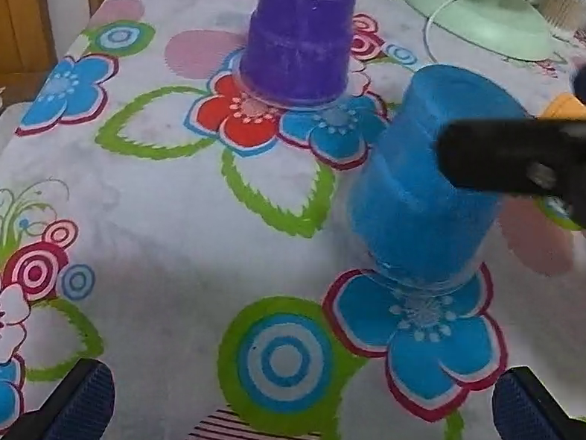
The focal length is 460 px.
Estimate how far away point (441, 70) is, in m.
0.167
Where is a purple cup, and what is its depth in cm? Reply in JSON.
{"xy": [301, 26], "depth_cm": 22.3}
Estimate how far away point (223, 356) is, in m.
0.169
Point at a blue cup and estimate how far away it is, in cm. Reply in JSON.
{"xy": [421, 227], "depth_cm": 17.6}
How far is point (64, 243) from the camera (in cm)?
18.5
